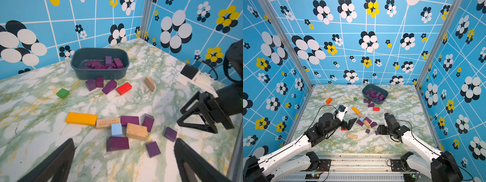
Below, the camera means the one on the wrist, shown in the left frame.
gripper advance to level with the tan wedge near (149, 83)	13 inches
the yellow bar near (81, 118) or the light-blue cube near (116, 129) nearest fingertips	the light-blue cube
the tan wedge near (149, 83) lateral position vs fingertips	5 inches to the right
